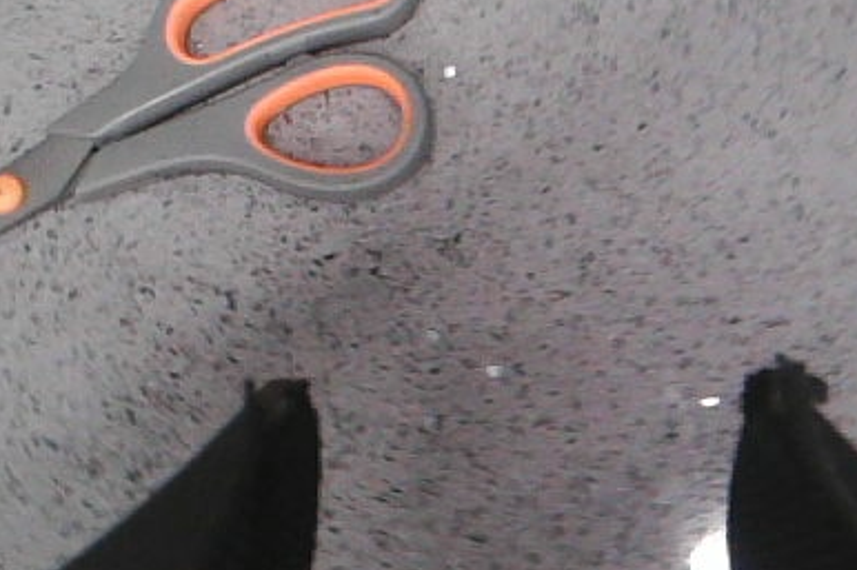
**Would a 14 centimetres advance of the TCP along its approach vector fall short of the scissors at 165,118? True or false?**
True.

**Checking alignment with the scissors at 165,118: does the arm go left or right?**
left

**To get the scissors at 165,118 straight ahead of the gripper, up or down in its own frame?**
Down.

